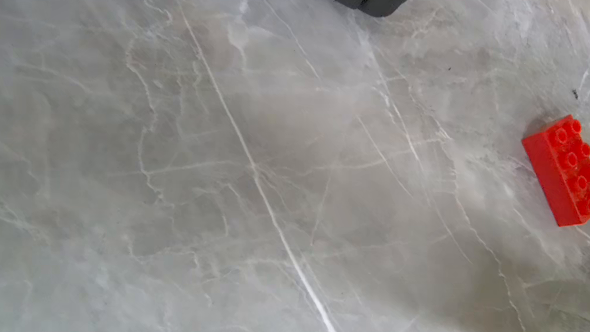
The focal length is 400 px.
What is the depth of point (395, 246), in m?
0.23
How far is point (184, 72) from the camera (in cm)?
18.9
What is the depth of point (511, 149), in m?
0.27
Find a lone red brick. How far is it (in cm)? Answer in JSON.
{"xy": [567, 171], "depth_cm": 26.3}
